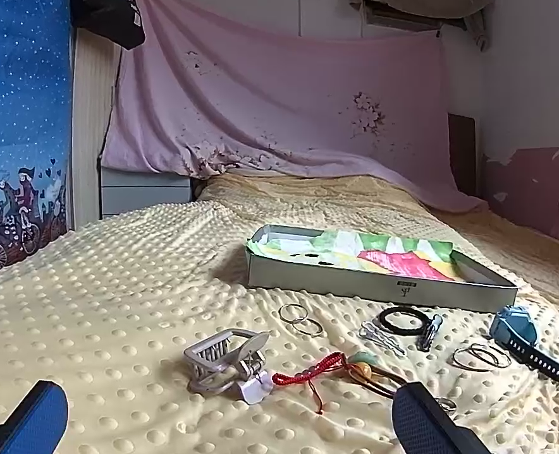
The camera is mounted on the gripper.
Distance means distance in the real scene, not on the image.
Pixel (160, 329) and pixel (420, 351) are 9.0 inches apart.
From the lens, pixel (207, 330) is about 12.4 inches away.
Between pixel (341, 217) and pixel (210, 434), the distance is 34.4 inches.
